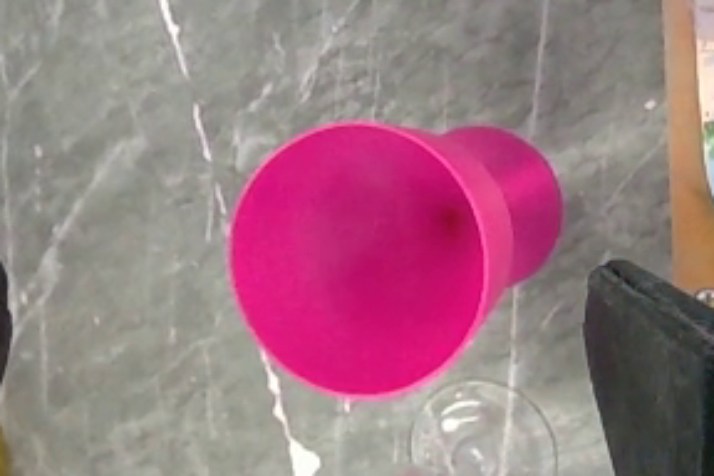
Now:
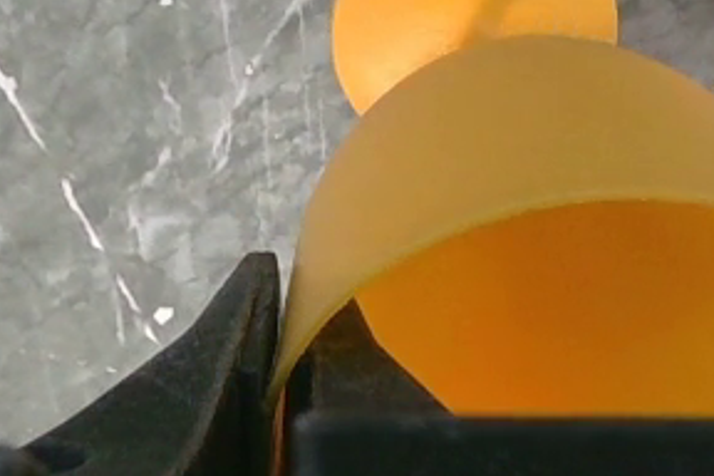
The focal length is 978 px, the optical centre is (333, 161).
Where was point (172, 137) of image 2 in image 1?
[275, 75]
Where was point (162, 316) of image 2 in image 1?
hidden
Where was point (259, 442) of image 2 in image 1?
on the gripper
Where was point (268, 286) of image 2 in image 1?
on the gripper
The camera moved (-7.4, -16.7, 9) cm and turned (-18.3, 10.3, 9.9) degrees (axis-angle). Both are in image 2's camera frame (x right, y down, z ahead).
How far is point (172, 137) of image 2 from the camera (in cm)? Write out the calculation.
Match in image 1: (275, 75)
Lens distortion: small
Without the rotation = (275, 75) rotated by (18.3, -10.3, -9.9) degrees = (36, -238)
Parallax in y = -238 - 137 = -375 px
Pixels from centre = -238 - 161 = -399 px
Depth = (focal length * move down - pixels from centre * move ahead) / parallax = (978 * (-16.7) - (-399) * 9) / (-375) = (-16332.6 - (-3591)) / (-375) = -12741.6 / (-375) = 34.0 cm
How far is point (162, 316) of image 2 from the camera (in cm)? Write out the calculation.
Match in image 1: hidden, so can't triangulate
Depth by eye ≈ 37.0 cm
